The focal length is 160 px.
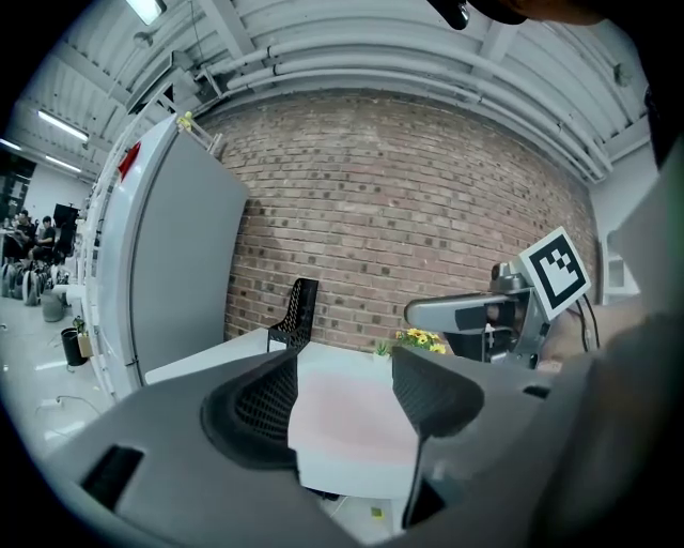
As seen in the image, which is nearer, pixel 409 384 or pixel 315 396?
pixel 409 384

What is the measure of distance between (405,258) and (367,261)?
185 mm

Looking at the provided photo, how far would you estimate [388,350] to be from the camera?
2.036 ft

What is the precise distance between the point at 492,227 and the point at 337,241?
2.854ft

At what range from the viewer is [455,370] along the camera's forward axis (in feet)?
0.16

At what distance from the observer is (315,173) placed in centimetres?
80.6

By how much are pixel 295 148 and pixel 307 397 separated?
1213mm

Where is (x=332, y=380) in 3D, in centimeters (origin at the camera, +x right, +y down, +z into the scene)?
(-3.8, 36.0, 47.2)

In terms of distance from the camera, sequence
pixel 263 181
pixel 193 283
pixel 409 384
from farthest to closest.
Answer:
1. pixel 263 181
2. pixel 193 283
3. pixel 409 384

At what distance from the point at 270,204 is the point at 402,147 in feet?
2.71

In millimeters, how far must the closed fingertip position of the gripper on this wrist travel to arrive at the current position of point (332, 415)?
370

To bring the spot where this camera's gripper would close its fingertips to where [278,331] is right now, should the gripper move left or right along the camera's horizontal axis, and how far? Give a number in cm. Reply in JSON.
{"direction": "left", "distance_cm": 23.1}

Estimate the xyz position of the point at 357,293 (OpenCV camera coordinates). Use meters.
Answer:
(0.062, 0.106, 0.752)

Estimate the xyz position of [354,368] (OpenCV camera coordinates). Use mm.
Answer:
(38, 377, 568)

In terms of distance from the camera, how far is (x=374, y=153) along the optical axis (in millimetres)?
782

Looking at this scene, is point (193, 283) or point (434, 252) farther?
point (434, 252)

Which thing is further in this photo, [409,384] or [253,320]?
[253,320]

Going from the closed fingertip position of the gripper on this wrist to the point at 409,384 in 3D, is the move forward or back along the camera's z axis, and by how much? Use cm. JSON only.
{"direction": "back", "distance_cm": 3.5}

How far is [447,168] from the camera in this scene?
73.9 centimetres

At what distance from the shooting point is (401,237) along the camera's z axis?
0.75 m

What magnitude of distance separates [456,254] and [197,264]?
1199mm

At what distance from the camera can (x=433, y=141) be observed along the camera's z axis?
2.473ft

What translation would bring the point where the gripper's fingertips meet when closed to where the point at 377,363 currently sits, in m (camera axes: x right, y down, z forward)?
(0.129, 0.326, 0.495)

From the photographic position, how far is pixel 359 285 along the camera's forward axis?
29.68 inches

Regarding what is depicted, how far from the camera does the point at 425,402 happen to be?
0.192ft

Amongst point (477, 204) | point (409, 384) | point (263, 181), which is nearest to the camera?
point (409, 384)

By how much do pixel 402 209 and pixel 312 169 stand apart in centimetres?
53.8
